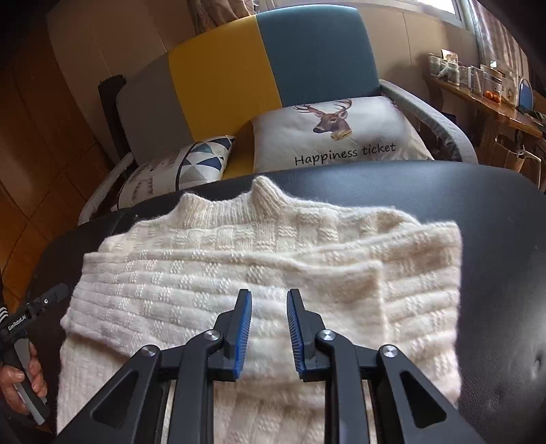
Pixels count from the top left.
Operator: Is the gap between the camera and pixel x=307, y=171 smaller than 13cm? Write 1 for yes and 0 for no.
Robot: 0
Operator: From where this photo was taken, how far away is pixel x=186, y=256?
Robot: About 20.8cm from the camera.
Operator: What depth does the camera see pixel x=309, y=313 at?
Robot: It's about 9.5cm away.
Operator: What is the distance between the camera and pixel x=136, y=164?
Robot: 86.3cm from the camera.
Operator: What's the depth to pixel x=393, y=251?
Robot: Somewhere near 14.7cm.
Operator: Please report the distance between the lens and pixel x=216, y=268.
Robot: Maybe 19.0cm.
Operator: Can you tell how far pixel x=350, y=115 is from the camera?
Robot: Maybe 47.7cm.
